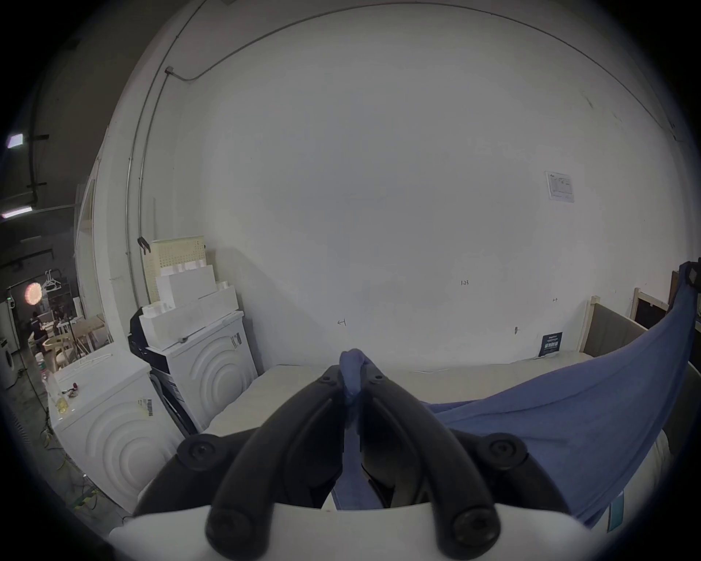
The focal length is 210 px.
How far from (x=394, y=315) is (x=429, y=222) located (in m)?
0.49

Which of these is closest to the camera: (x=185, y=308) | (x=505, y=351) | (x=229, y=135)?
(x=185, y=308)

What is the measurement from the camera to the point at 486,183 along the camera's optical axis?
789mm

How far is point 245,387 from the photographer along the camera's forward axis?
41.60 inches

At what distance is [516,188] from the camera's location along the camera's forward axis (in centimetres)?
74.9

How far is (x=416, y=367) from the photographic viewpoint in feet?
3.46

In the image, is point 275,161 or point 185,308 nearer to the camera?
point 185,308

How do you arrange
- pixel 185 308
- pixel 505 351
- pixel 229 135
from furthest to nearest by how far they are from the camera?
pixel 229 135, pixel 505 351, pixel 185 308

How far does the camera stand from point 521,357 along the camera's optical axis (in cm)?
89.2

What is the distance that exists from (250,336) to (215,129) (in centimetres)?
158.0

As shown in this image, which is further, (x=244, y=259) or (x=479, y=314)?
(x=244, y=259)

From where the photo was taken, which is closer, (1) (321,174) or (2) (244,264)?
(1) (321,174)

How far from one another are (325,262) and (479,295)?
2.663 ft

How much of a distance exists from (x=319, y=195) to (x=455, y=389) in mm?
1164

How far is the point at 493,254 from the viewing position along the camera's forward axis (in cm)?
85.2

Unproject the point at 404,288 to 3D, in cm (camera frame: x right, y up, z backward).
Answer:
(26.5, -3.5, -99.8)

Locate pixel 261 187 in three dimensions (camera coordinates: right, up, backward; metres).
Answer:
(-0.523, 0.554, -1.071)

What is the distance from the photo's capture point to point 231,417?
0.69 metres

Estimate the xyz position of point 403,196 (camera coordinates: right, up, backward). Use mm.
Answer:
(251, 403, -912)

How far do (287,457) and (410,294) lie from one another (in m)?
1.00

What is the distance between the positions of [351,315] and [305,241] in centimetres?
46.4

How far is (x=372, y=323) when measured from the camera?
107.1cm

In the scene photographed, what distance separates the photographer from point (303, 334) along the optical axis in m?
1.19
